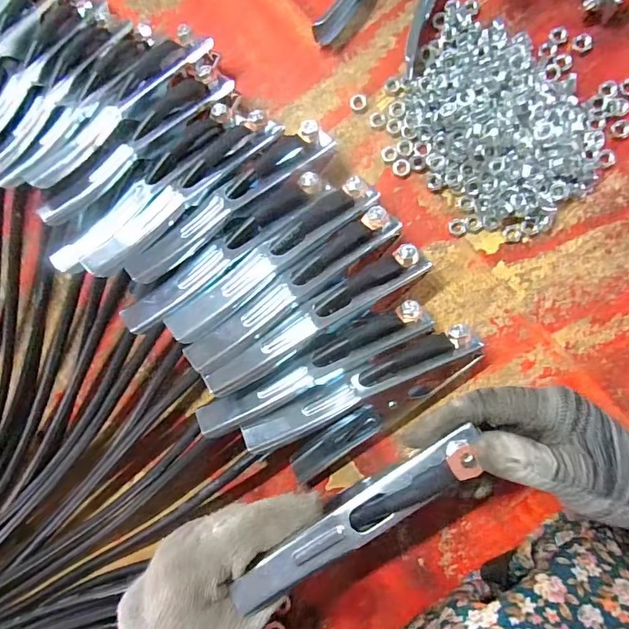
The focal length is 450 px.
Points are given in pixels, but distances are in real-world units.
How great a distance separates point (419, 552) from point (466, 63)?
1.167 ft

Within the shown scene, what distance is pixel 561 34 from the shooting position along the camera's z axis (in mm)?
315

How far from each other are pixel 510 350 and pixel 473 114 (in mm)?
168

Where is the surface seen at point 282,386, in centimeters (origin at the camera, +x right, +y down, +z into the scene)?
(-2.1, 4.8, 29.4)

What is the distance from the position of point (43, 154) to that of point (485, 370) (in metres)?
0.350

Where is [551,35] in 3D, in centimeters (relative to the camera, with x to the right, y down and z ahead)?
(16.7, -19.7, 31.7)

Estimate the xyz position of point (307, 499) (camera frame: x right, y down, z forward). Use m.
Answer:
(-0.004, 0.115, 0.278)

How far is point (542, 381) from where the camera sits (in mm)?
319

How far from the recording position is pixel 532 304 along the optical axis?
32.3cm

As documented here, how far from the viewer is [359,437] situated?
338 millimetres

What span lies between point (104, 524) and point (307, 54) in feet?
1.360

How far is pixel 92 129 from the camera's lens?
320mm

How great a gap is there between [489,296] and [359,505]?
177 mm

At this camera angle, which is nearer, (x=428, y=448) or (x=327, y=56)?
(x=428, y=448)

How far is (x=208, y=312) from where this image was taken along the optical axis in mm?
290

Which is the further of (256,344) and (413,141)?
(413,141)

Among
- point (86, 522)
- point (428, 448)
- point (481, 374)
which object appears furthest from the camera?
point (86, 522)

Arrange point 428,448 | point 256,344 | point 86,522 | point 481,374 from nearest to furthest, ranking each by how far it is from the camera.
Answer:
point 428,448, point 256,344, point 481,374, point 86,522

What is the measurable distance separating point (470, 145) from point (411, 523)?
0.279 meters

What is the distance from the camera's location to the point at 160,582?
0.243 metres

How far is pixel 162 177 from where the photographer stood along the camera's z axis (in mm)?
316

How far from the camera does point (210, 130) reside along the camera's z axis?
0.320 meters

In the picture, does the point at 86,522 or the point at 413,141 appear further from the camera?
the point at 86,522
